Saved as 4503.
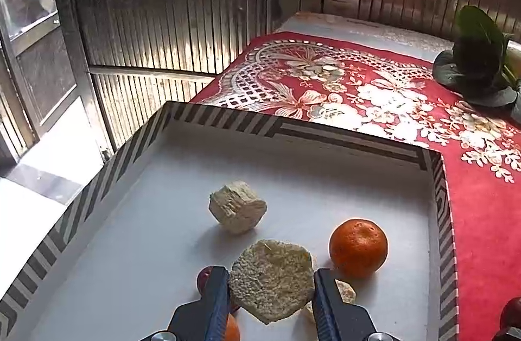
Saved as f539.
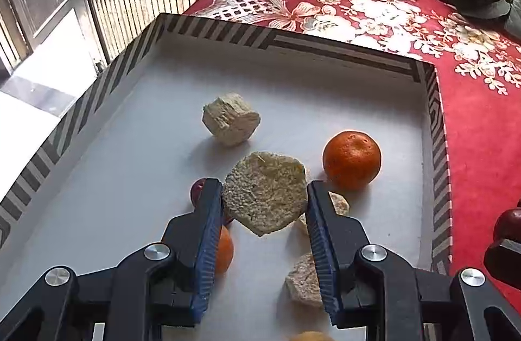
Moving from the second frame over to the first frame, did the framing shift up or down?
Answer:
up
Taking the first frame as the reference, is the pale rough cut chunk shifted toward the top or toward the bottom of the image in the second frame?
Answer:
toward the top
